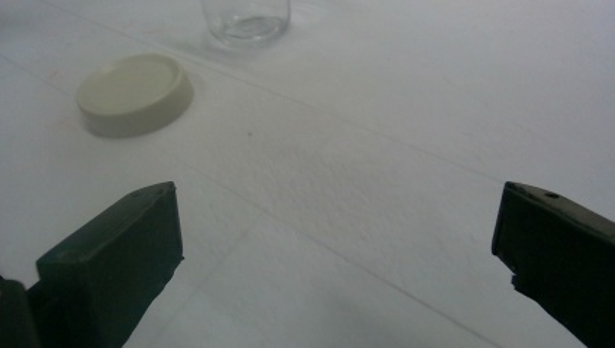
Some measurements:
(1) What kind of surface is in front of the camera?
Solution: A white surface with faint crease lines
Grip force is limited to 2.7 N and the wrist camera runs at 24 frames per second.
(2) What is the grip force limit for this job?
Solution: The grip force limit is 2.7 N.
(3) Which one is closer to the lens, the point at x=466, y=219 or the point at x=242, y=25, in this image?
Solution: The point at x=466, y=219
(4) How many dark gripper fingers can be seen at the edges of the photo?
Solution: Two dark gripper fingers can be seen.
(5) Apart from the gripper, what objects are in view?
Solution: There is a pale round lid and the lower part of a clear container.
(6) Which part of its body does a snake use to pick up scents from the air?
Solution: A snake picks up scents by flicking its tongue.
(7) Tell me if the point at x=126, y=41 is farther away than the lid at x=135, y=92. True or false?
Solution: True
